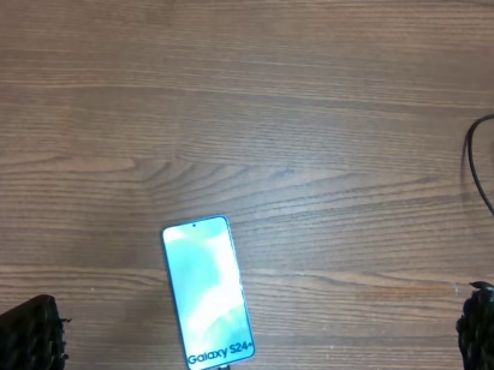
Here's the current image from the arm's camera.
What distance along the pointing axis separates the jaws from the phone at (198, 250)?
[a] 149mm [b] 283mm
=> b
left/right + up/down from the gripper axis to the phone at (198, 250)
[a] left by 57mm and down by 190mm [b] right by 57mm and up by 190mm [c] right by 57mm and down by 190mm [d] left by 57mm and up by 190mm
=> a
